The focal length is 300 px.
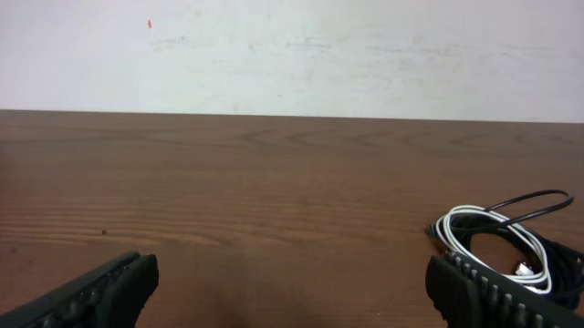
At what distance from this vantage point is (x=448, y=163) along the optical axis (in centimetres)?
48.0

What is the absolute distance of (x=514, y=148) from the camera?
54.0 cm

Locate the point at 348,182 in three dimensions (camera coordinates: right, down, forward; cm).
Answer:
(7.6, 2.6, 42.1)

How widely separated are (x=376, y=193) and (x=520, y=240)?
0.165 metres

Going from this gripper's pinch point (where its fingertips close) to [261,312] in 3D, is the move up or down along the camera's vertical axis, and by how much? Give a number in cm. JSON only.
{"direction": "down", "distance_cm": 9.2}

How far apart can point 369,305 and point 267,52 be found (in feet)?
1.495

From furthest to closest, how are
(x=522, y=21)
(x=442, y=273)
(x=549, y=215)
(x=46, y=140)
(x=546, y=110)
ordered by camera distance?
(x=546, y=110), (x=522, y=21), (x=46, y=140), (x=549, y=215), (x=442, y=273)

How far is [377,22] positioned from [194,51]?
0.337 metres

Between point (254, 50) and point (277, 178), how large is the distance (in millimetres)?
267

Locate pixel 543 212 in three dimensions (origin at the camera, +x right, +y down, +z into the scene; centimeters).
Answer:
(29.1, 5.7, 34.3)

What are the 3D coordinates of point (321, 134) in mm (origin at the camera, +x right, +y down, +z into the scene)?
(51, -55, 549)

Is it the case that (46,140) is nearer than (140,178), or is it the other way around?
(140,178)

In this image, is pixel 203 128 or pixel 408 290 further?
pixel 203 128

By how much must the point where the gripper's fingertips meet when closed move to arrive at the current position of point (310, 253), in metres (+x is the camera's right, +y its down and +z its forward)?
(0.018, 0.060, 0.214)

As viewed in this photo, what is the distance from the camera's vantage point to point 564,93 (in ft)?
2.034

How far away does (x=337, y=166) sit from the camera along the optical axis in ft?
1.503

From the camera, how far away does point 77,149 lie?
461mm

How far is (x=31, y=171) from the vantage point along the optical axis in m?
0.406

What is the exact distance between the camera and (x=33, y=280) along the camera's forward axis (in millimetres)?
266

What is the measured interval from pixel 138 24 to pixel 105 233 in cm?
38.5

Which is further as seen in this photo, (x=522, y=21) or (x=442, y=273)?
(x=522, y=21)

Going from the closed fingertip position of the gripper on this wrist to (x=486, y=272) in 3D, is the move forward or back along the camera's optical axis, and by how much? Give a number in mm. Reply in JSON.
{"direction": "back", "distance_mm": 19}

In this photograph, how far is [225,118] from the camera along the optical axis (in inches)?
23.02

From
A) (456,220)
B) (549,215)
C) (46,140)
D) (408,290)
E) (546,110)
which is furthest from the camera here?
(546,110)

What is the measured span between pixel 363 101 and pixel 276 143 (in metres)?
0.217

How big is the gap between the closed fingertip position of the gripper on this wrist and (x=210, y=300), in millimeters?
198

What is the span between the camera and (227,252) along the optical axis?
305 millimetres
